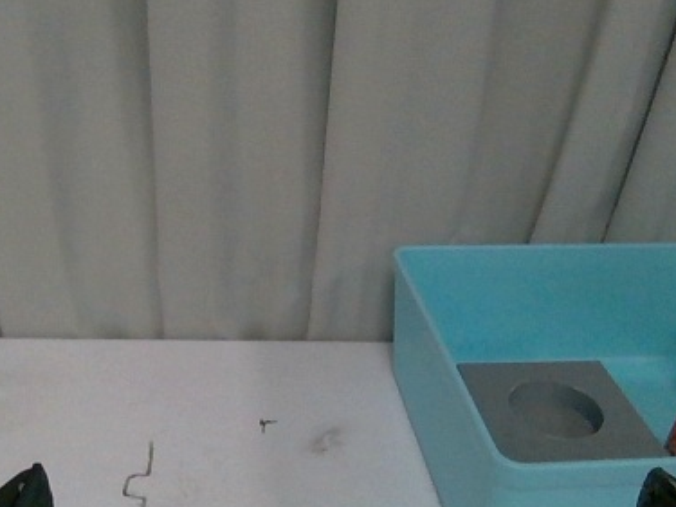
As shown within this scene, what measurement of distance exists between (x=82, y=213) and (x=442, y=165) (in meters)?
0.265

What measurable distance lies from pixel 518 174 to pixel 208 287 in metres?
0.250

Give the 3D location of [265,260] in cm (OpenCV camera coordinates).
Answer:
(-5.7, 0.6, 56.0)

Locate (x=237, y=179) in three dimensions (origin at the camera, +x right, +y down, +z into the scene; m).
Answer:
(-0.073, -0.052, 0.519)

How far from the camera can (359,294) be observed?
1.905 ft

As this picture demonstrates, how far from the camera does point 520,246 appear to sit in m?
0.553

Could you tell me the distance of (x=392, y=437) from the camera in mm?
500

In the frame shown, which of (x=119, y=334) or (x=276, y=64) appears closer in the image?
(x=276, y=64)

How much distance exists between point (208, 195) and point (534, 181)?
0.243 meters

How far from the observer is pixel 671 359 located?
2.015 feet

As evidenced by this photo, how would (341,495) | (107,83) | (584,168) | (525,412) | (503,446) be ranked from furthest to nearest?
(584,168) > (107,83) > (341,495) > (525,412) > (503,446)

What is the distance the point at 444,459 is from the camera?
1.425 ft

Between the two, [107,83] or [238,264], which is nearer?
[107,83]

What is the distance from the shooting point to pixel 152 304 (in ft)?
1.874

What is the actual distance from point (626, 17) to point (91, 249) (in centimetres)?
40.3

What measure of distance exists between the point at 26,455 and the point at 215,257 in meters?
0.199

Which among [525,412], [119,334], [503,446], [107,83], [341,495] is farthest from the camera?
[119,334]

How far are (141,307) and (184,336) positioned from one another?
0.145 ft

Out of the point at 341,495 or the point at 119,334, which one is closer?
the point at 341,495

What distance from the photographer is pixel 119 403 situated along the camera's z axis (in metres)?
0.510

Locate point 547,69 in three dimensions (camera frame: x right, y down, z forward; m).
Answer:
(0.141, -0.124, 0.522)

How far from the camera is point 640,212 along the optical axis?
22.48 inches

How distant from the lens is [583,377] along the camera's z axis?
1.432 ft
